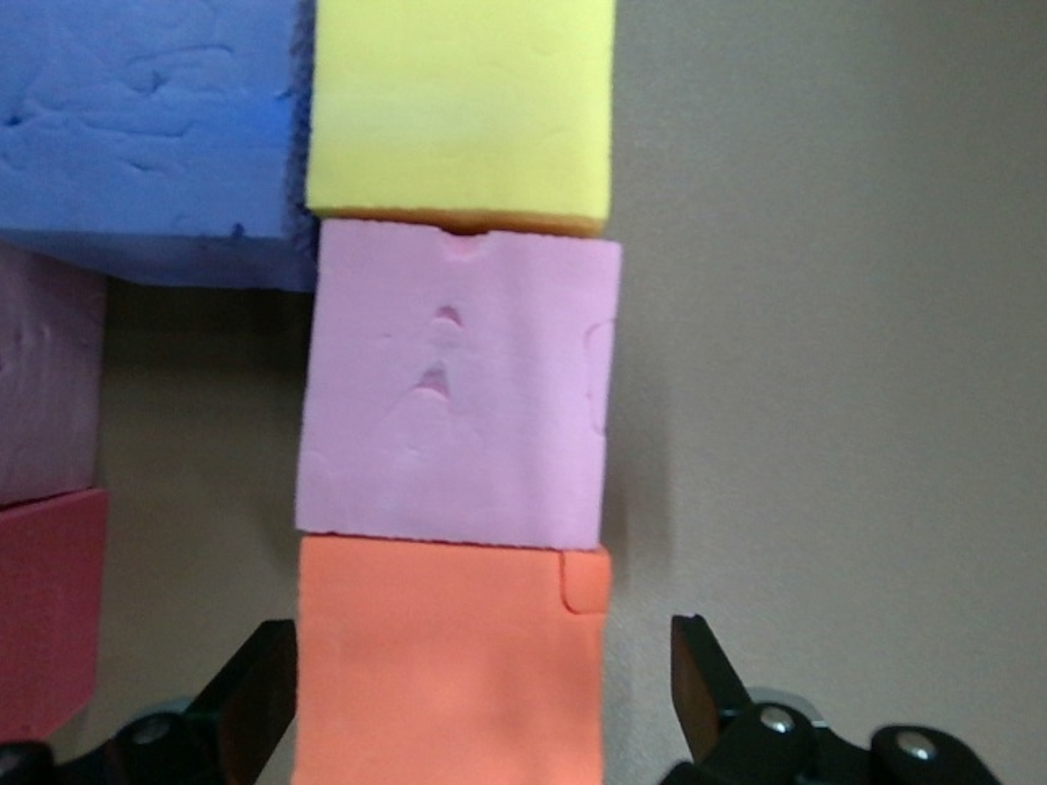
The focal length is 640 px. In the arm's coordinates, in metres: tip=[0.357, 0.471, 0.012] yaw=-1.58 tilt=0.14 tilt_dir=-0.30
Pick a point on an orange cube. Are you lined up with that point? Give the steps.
Orange cube: pixel (450, 663)
Where the gripper would land: (485, 625)
Offset right in the picture ≈ -0.006 m
Offset up in the picture ≈ 0.007 m (measured in the arm's xy plane; from this camera angle, the point appears below the landing spot)
Picture right, in the arm's axes = (cos(yaw), sin(yaw)) = (cos(-1.58), sin(-1.58)) = (-0.009, -1.000)
Picture up, in the arm's axes = (-sin(yaw), cos(yaw)) = (1.000, -0.009)
Move = offset right × picture right + offset up × picture up = -0.006 × (-0.009, -1.000) + 0.007 × (1.000, -0.009) = (0.007, 0.006) m
New position = tip + move = (0.357, 0.471) + (0.007, 0.006) = (0.364, 0.477) m
Length of the move = √(0.007² + 0.006²) = 0.009 m
Lined up (within 0.02 m)? 0.009 < 0.02, so yes
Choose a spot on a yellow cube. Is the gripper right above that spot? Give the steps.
Yellow cube: pixel (462, 107)
Where the gripper would land: (485, 625)
Offset right in the picture ≈ -0.002 m
Offset up in the picture ≈ 0.115 m
Picture right, in the arm's axes = (cos(yaw), sin(yaw)) = (cos(-1.58), sin(-1.58)) = (-0.009, -1.000)
Picture up, in the arm's axes = (-sin(yaw), cos(yaw)) = (1.000, -0.009)
Move = offset right × picture right + offset up × picture up = -0.002 × (-0.009, -1.000) + 0.115 × (1.000, -0.009) = (0.115, 0.001) m
New position = tip + move = (0.357, 0.471) + (0.115, 0.001) = (0.472, 0.472) m
Length of the move = √(0.115² + 0.001²) = 0.115 m
Lined up (within 0.02 m)? 0.115 ≥ 0.02, so no
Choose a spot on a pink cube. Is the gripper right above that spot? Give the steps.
Pink cube: pixel (455, 391)
Where the gripper would land: (485, 625)
Offset right in the picture ≈ -0.005 m
Offset up in the picture ≈ 0.059 m
Picture right, in the arm's axes = (cos(yaw), sin(yaw)) = (cos(-1.58), sin(-1.58)) = (-0.009, -1.000)
Picture up, in the arm's axes = (-sin(yaw), cos(yaw)) = (1.000, -0.009)
Move = offset right × picture right + offset up × picture up = -0.005 × (-0.009, -1.000) + 0.059 × (1.000, -0.009) = (0.059, 0.004) m
New position = tip + move = (0.357, 0.471) + (0.059, 0.004) = (0.416, 0.475) m
Length of the move = √(0.059² + 0.004²) = 0.059 m
Lined up (within 0.02 m)? 0.059 ≥ 0.02, so no
